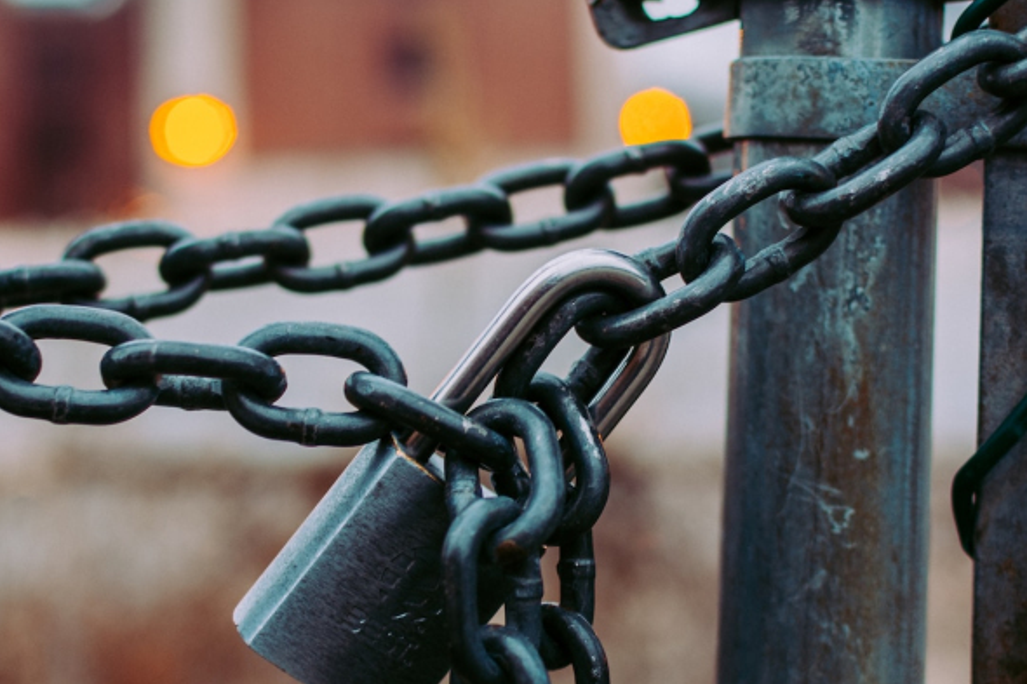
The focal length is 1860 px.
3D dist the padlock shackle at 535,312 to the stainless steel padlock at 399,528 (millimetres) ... 52
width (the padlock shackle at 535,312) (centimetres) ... 3
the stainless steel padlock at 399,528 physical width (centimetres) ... 4
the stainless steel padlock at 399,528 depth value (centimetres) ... 38
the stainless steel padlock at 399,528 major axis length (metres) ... 0.11
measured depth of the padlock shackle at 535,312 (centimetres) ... 37
